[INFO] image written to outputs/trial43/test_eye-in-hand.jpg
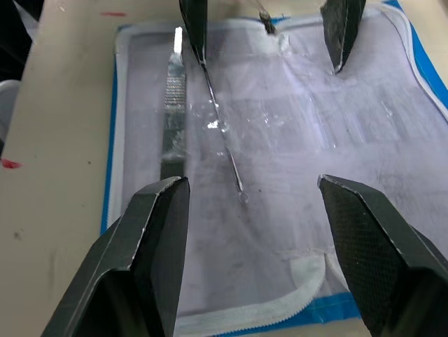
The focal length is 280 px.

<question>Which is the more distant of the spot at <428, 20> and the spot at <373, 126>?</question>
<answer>The spot at <428, 20>.</answer>
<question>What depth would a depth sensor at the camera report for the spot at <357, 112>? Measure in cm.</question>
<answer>14.8 centimetres.</answer>
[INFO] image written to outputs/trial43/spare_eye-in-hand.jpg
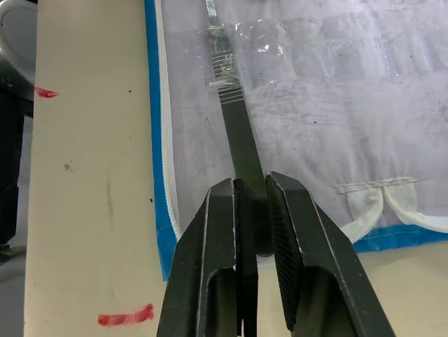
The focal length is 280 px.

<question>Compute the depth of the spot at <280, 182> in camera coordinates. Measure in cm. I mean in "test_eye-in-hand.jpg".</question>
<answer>12.8 centimetres.</answer>
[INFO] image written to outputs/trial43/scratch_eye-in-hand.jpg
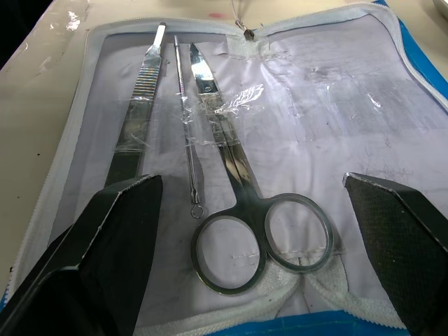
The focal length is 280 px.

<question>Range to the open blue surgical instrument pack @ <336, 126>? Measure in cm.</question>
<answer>12.6 centimetres.</answer>
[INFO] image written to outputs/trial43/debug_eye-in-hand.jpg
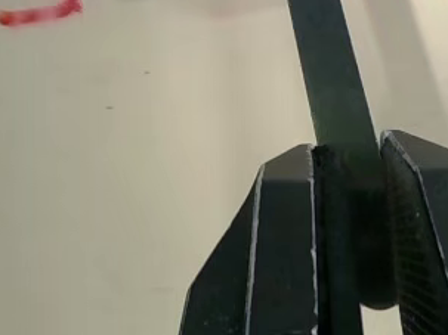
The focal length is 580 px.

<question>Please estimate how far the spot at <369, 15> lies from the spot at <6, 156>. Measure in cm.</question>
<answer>9.8 centimetres.</answer>
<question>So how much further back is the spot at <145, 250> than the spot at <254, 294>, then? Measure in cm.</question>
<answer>8.6 centimetres.</answer>
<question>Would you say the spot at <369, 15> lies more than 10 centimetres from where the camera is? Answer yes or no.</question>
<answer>Yes.</answer>
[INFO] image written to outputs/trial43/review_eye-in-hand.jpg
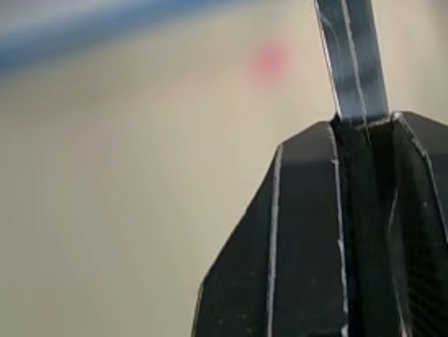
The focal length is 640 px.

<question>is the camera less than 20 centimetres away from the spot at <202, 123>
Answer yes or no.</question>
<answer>Yes.</answer>
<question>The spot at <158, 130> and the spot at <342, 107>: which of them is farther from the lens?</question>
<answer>The spot at <158, 130>.</answer>
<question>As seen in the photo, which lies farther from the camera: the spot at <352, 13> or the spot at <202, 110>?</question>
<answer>The spot at <202, 110>.</answer>
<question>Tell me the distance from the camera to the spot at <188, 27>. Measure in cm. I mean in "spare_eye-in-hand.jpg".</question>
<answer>12.8 centimetres.</answer>
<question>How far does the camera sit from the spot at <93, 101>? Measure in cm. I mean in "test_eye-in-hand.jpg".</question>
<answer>14.5 centimetres.</answer>
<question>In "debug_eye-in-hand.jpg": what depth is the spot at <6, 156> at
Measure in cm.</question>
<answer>15.1 centimetres.</answer>
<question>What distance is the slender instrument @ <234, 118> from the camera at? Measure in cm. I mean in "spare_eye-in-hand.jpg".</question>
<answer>11.7 centimetres.</answer>
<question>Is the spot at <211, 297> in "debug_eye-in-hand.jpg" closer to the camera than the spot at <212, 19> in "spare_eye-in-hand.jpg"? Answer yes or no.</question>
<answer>Yes.</answer>
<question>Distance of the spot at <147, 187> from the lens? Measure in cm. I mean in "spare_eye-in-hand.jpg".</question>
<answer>11.7 centimetres.</answer>
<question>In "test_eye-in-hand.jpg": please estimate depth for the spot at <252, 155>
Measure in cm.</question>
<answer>13.3 centimetres.</answer>
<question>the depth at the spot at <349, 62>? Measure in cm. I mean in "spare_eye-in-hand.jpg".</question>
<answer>12.7 centimetres.</answer>
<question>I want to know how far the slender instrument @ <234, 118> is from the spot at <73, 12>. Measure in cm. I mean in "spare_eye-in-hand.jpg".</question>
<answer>9.5 centimetres.</answer>
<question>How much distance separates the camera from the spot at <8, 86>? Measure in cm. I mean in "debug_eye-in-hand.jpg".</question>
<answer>15.2 centimetres.</answer>
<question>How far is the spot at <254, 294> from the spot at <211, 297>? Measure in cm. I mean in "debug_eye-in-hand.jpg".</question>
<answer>0.6 centimetres.</answer>
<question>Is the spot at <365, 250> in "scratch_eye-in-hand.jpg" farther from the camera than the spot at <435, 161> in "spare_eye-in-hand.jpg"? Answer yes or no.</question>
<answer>No.</answer>
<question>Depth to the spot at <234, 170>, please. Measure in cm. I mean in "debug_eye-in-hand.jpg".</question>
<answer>15.0 centimetres.</answer>
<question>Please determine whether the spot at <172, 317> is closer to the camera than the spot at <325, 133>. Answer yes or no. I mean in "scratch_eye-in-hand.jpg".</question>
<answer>Yes.</answer>
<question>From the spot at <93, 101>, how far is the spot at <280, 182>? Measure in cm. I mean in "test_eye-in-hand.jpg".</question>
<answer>10.5 centimetres.</answer>
